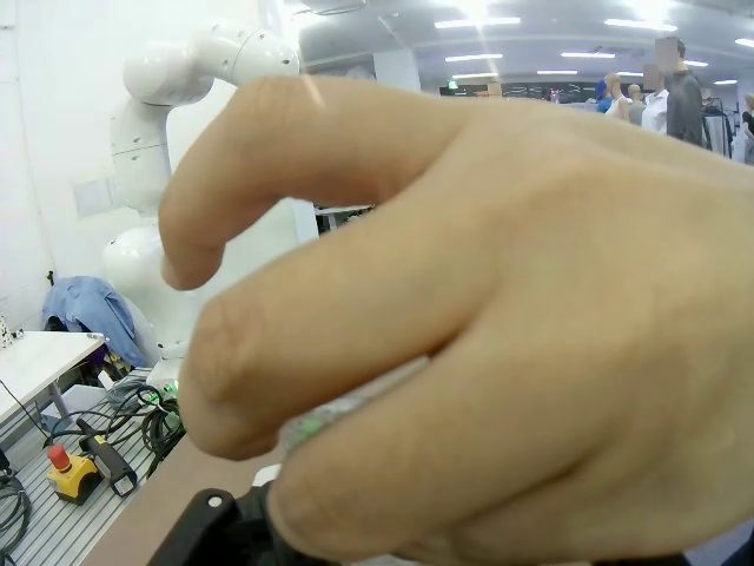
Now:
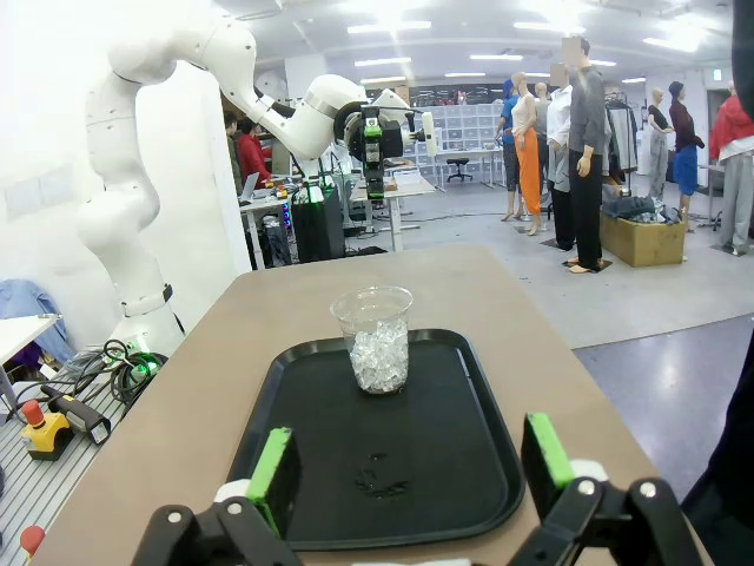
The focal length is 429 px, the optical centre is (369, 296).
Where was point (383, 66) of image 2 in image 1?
[474, 62]
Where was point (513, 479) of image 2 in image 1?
out of view
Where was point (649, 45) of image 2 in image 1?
[742, 46]
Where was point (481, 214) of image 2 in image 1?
hidden
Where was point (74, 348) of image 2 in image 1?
[142, 348]
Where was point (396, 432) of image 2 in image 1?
out of view
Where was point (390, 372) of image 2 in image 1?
hidden
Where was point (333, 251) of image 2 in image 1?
hidden
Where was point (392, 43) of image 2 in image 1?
[481, 39]
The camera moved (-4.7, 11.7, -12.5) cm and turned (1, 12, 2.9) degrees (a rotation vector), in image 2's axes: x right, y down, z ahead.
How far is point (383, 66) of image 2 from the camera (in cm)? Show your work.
Same point in image 1: (474, 62)
Lens distortion: too large to triangulate
Depth by eye ≈ 514.9 cm
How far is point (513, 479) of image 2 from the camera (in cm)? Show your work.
Same point in image 1: out of view, so can't triangulate
Depth by eye ≈ 31.4 cm
